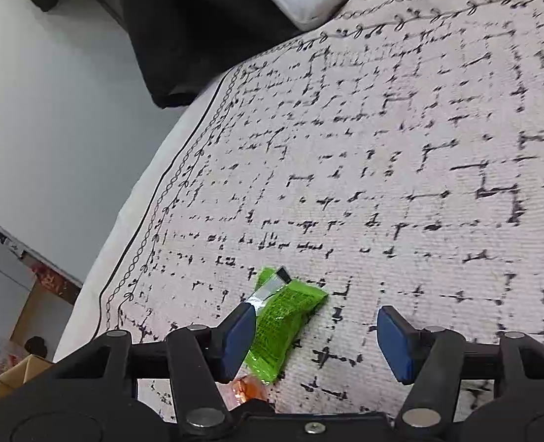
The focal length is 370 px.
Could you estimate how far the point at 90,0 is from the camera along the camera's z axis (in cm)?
117.1

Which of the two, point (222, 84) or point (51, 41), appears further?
point (51, 41)

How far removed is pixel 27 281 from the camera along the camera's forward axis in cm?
207.4

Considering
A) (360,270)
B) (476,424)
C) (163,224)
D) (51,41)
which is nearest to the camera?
(476,424)

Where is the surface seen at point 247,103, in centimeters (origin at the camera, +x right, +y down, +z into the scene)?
(-3.1, -13.9, 41.9)

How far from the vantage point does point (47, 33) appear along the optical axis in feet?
3.543

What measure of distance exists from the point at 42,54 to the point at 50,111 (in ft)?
0.751

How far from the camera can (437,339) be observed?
8.5 cm

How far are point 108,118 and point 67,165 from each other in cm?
24.4

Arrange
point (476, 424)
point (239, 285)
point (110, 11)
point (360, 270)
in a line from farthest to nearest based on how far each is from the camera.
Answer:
point (110, 11) > point (239, 285) > point (360, 270) > point (476, 424)

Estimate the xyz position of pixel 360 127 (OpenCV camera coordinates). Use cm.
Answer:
(6.5, -7.0, 26.3)

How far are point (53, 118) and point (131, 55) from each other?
0.420 meters

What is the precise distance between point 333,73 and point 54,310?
2075mm

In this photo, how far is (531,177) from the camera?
0.482ft

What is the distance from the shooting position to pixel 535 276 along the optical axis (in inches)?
4.85

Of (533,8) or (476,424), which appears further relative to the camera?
(533,8)

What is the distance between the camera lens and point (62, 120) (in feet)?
3.885

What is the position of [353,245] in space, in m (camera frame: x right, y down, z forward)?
(0.046, 0.014, 0.206)

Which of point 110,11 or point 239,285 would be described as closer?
point 239,285

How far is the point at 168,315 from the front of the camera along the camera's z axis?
29.2 centimetres

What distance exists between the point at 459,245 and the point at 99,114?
143.2 centimetres

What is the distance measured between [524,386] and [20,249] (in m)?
1.727

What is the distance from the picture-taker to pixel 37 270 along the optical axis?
1.474 meters
